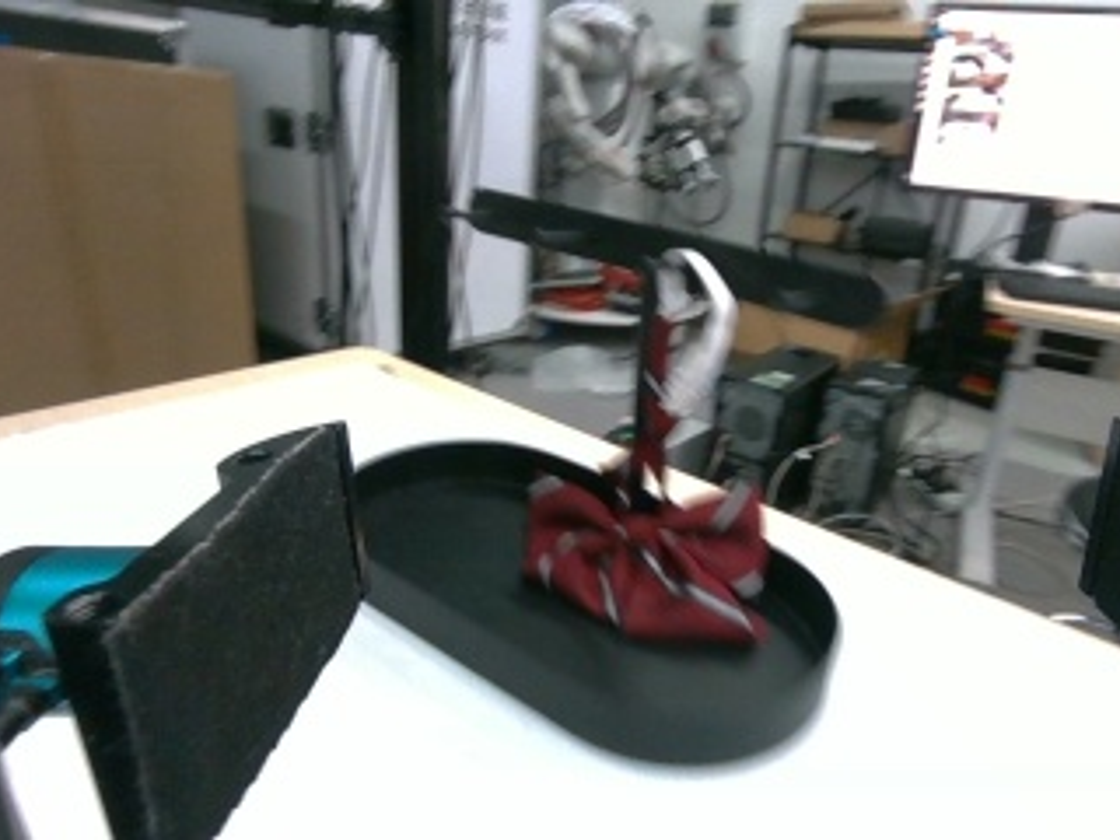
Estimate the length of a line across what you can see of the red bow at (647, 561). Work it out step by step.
Actual span ≈ 12.7 cm
Endpoints: (527, 557), (765, 566)
Apparent span = √((765 − 527)² + (566 − 557)²) = 238 px
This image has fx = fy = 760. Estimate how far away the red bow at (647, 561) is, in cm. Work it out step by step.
Depth = focal length × actual span / apparent span = 760 × 12.7 / 238 = 40.6 cm
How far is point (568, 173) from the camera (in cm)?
334.3
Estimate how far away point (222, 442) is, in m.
0.541
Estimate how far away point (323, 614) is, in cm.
8.3
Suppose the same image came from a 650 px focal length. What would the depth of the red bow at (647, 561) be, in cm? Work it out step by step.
Depth = focal length × actual span / apparent span = 650 × 12.7 / 238 = 34.7 cm
